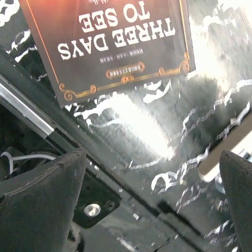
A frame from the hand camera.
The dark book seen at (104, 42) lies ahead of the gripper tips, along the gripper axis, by 11.9 centimetres.
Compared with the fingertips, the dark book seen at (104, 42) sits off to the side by 4.6 centimetres to the left.
